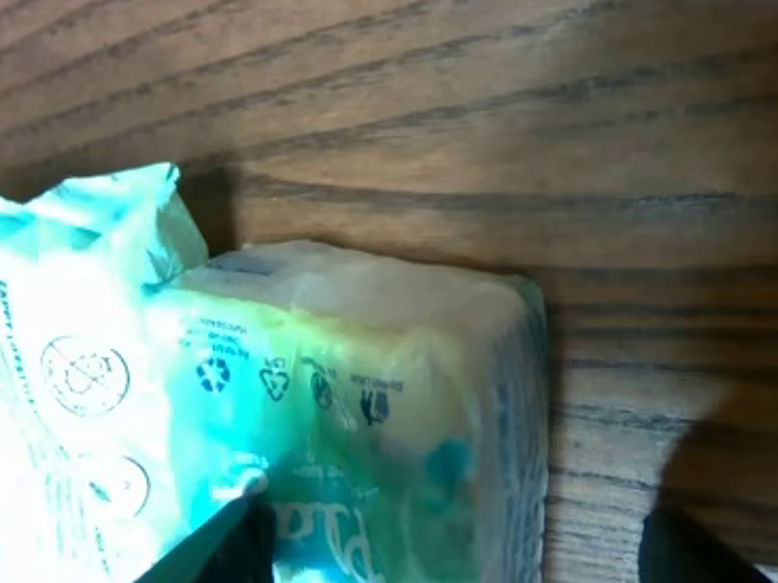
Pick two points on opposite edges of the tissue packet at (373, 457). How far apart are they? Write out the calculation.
Physical size ≈ 5.4 cm
Endpoints: (173, 457), (545, 457)
Size in pixels = 545 − 173 = 372 px
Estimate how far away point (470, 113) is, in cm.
9.2
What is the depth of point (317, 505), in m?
0.088
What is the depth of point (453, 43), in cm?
9.0
